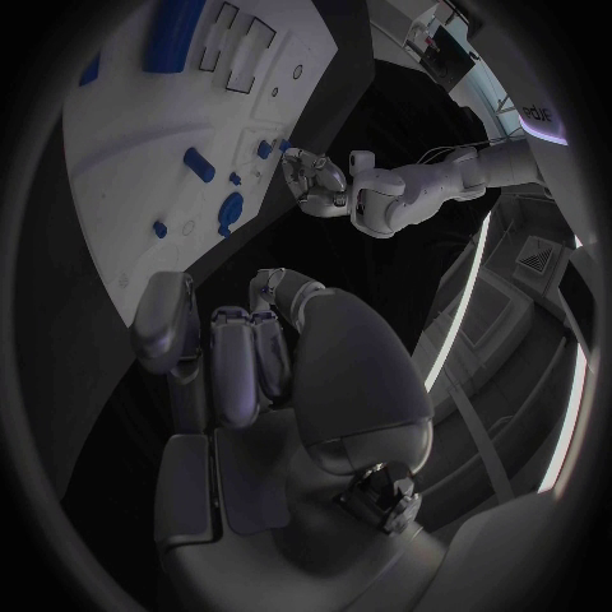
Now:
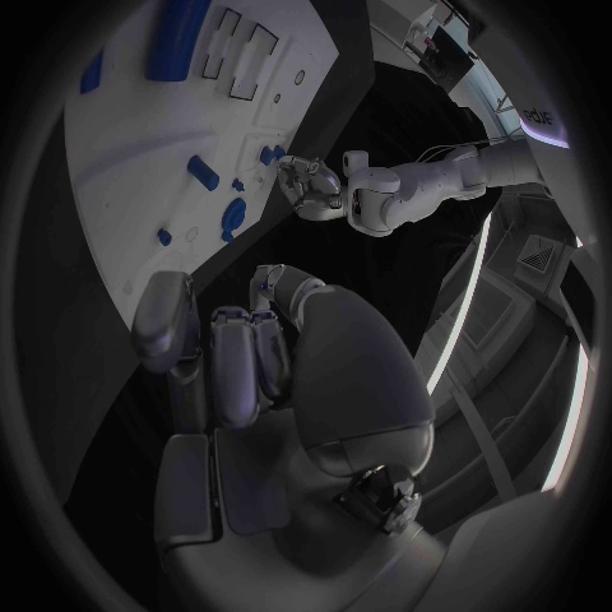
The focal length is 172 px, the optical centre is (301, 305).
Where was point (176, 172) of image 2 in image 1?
[173, 164]
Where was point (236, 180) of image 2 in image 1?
[233, 174]
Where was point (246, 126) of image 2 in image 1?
[244, 120]
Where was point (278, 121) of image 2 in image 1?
[276, 116]
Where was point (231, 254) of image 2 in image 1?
[228, 249]
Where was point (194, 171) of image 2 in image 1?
[190, 163]
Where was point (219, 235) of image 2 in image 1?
[216, 229]
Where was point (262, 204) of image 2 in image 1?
[259, 199]
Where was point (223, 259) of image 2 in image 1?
[220, 254]
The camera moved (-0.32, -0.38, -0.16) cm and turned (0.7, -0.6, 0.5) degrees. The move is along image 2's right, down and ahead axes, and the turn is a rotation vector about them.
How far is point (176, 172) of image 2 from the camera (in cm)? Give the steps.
In image 1: (173, 164)
Lens distortion: too large to triangulate
Depth: about 12.2 cm
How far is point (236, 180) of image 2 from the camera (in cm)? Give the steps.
In image 1: (233, 174)
Lens distortion: too large to triangulate
Depth: about 24.4 cm
